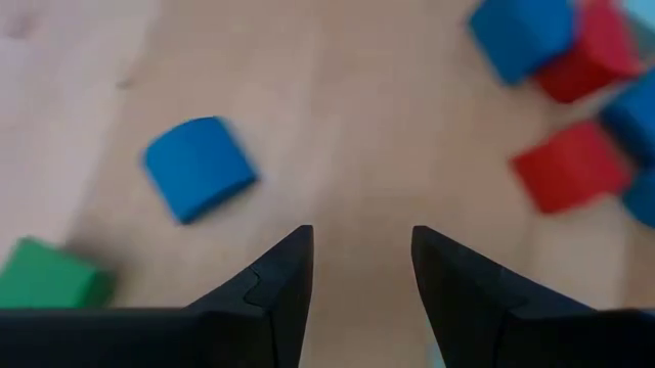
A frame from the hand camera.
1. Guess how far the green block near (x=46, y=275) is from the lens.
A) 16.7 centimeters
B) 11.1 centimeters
B) 11.1 centimeters
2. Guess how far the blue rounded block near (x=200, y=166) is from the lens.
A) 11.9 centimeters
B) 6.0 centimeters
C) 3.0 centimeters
A) 11.9 centimeters
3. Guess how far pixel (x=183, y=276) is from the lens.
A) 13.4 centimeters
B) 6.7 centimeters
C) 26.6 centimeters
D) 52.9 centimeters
A) 13.4 centimeters
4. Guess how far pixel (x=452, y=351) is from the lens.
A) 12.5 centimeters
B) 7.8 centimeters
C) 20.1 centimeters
B) 7.8 centimeters
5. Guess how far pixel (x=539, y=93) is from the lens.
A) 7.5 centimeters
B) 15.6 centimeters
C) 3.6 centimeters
B) 15.6 centimeters
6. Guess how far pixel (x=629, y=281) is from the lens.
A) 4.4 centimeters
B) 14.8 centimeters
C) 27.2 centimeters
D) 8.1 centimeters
B) 14.8 centimeters
